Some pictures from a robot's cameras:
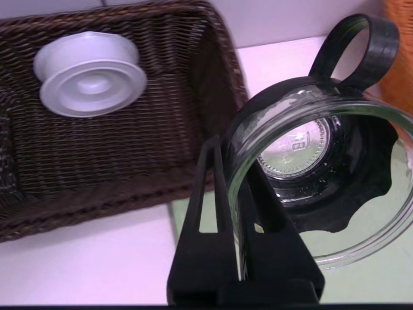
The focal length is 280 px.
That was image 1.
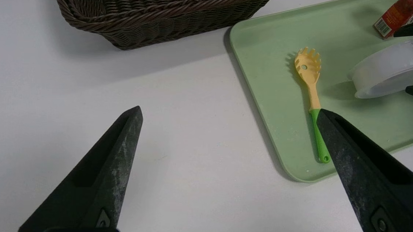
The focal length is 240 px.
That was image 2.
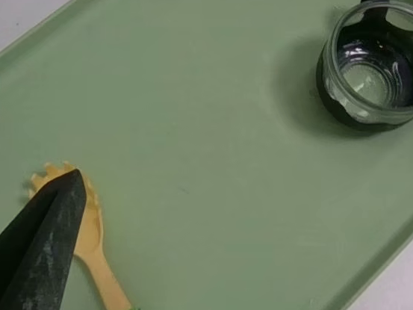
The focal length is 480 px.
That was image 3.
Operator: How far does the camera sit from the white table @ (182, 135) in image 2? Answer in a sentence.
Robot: The distance from the camera to the white table @ (182, 135) in image 2 comes out to 326 mm.
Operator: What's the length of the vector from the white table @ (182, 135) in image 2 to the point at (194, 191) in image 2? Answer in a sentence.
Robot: The Euclidean distance from the white table @ (182, 135) in image 2 to the point at (194, 191) in image 2 measures 77 mm.
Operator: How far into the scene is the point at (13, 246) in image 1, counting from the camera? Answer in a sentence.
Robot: From where the picture was taken, the point at (13, 246) in image 1 is about 310 mm away.
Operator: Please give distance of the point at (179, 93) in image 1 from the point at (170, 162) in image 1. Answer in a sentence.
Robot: The Euclidean distance from the point at (179, 93) in image 1 to the point at (170, 162) in image 1 measures 93 mm.
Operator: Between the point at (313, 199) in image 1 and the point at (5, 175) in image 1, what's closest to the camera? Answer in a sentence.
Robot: When the point at (313, 199) in image 1 and the point at (5, 175) in image 1 are compared by distance to the camera, the closer is the point at (313, 199) in image 1.
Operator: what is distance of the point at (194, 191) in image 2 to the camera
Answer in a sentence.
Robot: The depth of the point at (194, 191) in image 2 is 301 mm.
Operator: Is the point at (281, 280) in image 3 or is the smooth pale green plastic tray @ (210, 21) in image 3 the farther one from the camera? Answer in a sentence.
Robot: Given the point at (281, 280) in image 3 and the smooth pale green plastic tray @ (210, 21) in image 3, the farther one from the lens is the smooth pale green plastic tray @ (210, 21) in image 3.
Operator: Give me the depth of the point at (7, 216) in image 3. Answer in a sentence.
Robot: The point at (7, 216) in image 3 lies at roughly 300 mm from the camera.
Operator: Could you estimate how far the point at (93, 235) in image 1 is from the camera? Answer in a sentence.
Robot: Along the camera's viewing axis, the point at (93, 235) in image 1 is 321 mm out.
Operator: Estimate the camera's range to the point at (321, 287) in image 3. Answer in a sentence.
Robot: The scene depth at the point at (321, 287) in image 3 is 297 mm.
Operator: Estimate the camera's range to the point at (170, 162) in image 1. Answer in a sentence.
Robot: The depth of the point at (170, 162) in image 1 is 344 mm.
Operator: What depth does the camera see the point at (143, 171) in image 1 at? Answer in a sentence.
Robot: By my estimate, the point at (143, 171) in image 1 is 337 mm from the camera.
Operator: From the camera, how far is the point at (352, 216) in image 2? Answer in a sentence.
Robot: The point at (352, 216) in image 2 sits 297 mm from the camera.
